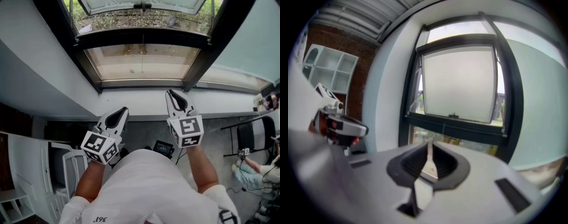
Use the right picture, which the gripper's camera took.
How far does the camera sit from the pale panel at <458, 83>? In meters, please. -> 0.627 meters
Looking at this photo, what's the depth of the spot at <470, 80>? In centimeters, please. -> 56.0 centimeters
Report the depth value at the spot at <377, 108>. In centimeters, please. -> 45.0 centimeters
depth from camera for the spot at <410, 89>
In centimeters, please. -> 64.5 centimeters
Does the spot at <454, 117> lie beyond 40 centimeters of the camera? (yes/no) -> yes
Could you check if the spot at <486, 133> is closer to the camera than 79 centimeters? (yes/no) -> yes
